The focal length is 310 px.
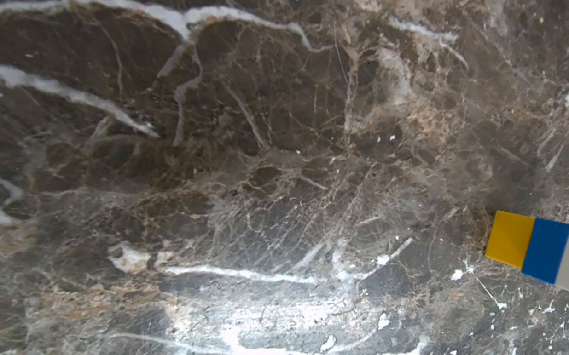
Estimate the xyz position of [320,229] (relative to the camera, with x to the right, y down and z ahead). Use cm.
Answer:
(2.1, 2.8, 17.2)

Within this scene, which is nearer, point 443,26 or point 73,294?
point 73,294

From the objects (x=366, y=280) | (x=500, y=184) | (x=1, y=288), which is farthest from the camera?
(x=500, y=184)

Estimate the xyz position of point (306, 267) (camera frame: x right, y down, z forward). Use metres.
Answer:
(0.013, 0.049, 0.171)

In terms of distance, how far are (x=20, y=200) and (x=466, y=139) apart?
9.24 inches

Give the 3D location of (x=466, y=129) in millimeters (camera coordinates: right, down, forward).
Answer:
(118, -28, 193)

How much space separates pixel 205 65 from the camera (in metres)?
0.152

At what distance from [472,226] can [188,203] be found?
0.183 metres

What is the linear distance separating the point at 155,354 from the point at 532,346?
0.288 metres

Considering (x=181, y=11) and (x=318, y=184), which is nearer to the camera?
(x=181, y=11)

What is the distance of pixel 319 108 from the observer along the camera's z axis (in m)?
0.167

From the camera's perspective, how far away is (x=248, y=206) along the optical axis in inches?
6.34

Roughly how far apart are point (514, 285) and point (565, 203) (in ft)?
0.246

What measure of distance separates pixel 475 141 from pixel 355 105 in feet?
0.298

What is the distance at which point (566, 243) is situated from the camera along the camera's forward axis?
5.75 inches

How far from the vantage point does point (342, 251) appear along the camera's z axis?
176mm

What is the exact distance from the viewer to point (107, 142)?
5.68 inches

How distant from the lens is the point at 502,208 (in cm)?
20.6

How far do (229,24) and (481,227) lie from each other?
19.7 centimetres

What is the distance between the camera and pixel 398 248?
186 millimetres

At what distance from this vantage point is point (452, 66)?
7.34 inches

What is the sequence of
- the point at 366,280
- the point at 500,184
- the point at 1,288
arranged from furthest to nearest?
the point at 500,184 > the point at 366,280 > the point at 1,288
